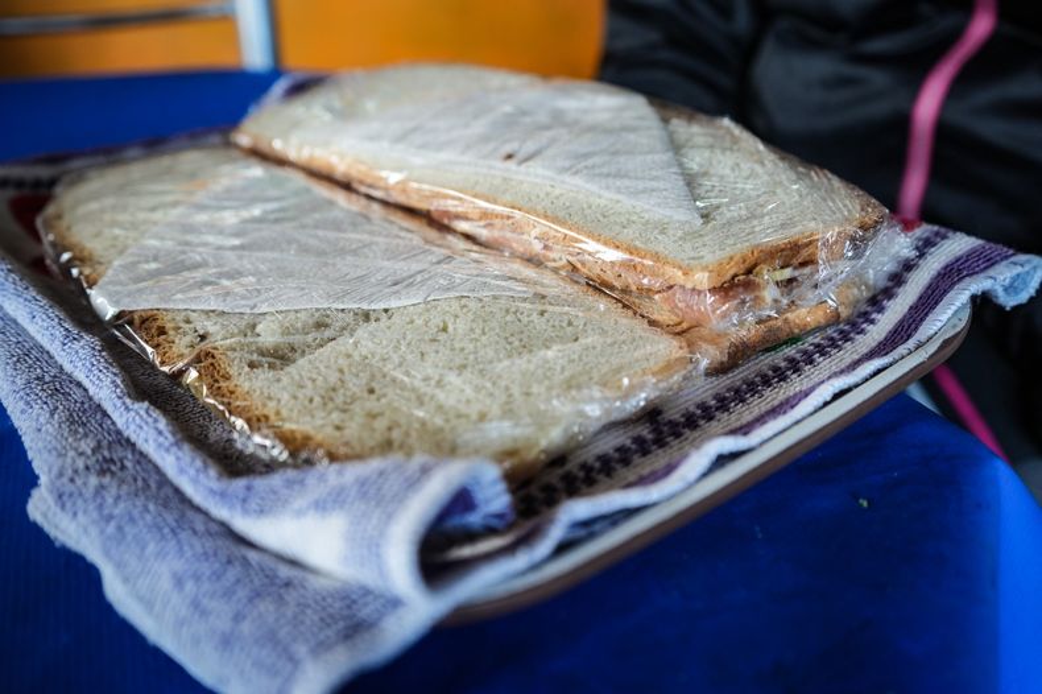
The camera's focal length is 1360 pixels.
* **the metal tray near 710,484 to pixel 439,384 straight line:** 4 inches.
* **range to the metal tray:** 15 inches.
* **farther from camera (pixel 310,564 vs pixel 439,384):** Pixel 439,384.
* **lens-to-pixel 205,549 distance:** 15 inches.
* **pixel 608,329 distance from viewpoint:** 18 inches.
